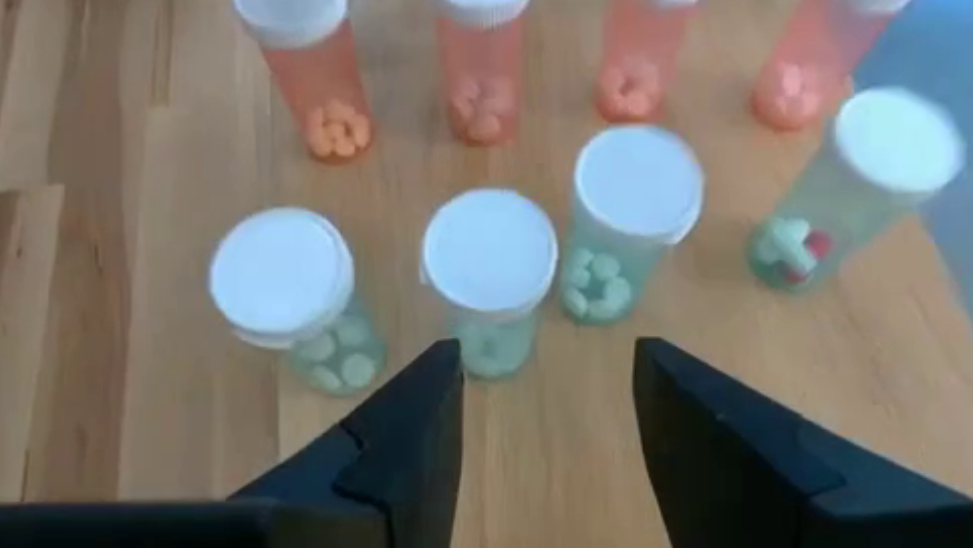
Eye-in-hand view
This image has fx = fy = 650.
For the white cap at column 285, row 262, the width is 1.0 inches.
